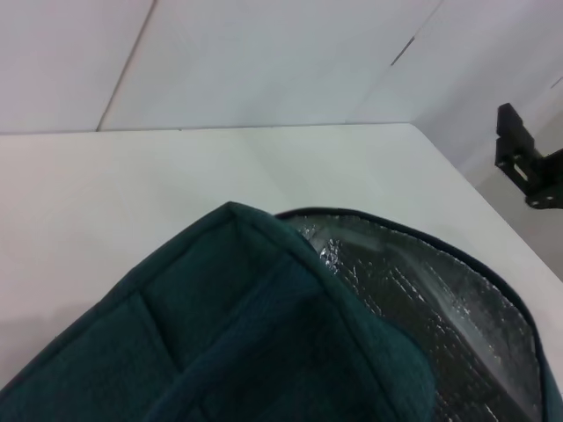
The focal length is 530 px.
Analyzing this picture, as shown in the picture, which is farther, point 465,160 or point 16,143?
point 465,160

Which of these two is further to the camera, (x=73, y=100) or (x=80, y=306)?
(x=73, y=100)

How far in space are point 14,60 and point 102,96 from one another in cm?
8.3

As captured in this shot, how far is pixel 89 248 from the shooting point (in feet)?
1.263

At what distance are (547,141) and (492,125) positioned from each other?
446mm

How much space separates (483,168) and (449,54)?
0.834m

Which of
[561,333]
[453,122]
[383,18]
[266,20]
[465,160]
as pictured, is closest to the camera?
[266,20]

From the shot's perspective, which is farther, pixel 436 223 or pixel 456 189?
pixel 456 189

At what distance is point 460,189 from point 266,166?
39.1 cm

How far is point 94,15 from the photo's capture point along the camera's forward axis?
0.370 meters

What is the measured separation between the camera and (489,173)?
1611 mm

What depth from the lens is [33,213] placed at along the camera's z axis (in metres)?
0.379

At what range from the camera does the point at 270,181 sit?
22.30 inches

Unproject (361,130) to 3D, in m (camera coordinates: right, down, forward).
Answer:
(0.125, -0.121, 0.778)

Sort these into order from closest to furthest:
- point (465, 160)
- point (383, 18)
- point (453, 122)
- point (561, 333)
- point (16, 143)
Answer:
point (16, 143), point (383, 18), point (561, 333), point (453, 122), point (465, 160)

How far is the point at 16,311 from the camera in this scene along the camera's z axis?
1.068ft

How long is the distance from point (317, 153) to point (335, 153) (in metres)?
0.037

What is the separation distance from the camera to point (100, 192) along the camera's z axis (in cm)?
42.6

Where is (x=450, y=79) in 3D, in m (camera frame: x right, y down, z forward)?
(0.275, -0.211, 0.850)

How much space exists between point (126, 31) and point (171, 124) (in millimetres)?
133

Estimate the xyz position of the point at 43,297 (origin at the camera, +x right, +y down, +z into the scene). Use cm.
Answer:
(-14.6, 5.3, 34.1)

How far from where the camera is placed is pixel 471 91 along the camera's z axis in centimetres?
95.1

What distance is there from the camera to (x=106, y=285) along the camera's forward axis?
37.3cm
